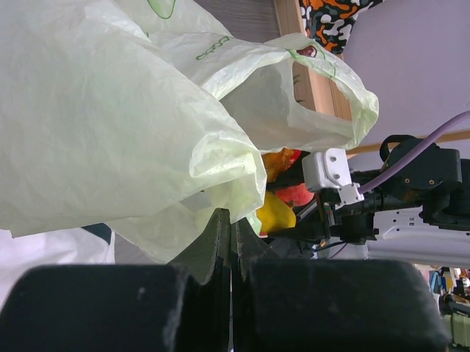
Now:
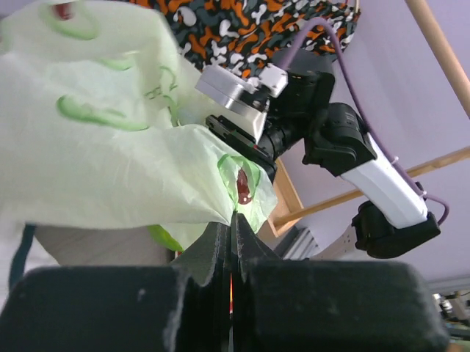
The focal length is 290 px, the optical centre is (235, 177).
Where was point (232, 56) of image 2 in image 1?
out of view
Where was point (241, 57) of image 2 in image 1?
out of view
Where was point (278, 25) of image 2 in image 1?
out of view
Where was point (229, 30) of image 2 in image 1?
out of view
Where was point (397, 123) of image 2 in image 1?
out of view
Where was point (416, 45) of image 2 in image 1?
out of view
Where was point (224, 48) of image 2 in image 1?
out of view
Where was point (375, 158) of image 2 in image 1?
out of view
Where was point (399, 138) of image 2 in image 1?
out of view
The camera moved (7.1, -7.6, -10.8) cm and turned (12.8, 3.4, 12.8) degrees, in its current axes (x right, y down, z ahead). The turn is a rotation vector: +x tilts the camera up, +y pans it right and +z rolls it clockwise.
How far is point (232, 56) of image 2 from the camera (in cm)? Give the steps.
Same point in image 1: out of view, so can't triangulate
Estimated depth: about 74.7 cm
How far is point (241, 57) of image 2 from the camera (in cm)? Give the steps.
Same point in image 1: out of view, so can't triangulate
Estimated depth: about 76.8 cm
